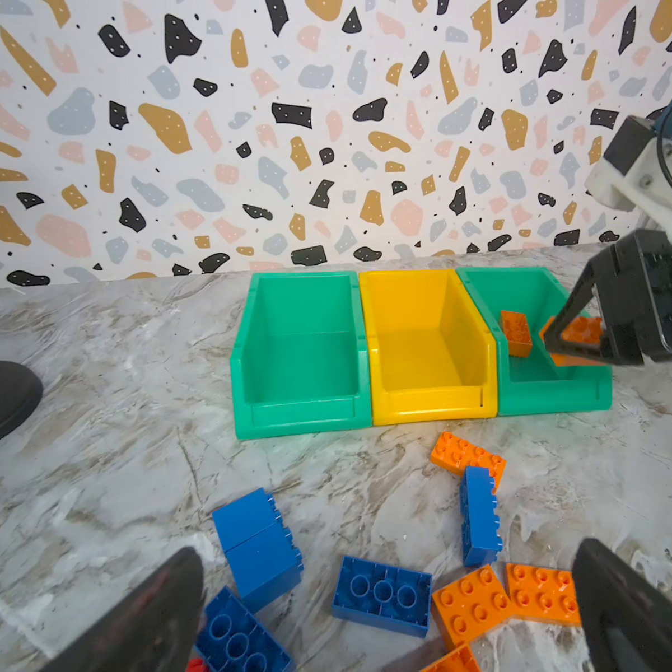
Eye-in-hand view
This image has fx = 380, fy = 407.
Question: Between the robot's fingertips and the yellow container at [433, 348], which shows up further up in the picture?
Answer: the yellow container at [433, 348]

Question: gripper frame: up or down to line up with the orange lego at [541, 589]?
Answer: down

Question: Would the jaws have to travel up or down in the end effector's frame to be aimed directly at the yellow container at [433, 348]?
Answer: down

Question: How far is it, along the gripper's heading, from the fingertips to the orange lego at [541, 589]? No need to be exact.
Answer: 102 mm

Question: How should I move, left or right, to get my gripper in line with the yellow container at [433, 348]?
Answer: right

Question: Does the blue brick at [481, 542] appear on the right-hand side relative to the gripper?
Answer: yes

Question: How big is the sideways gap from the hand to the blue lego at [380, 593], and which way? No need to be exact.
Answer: left 5 mm

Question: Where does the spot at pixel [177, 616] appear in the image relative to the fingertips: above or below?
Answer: below

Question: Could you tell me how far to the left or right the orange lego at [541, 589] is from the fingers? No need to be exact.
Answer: right 108 mm

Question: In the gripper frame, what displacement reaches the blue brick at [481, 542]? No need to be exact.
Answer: right 66 mm, then down 146 mm, then forward 117 mm

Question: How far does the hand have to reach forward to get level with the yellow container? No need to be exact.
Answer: 357 mm

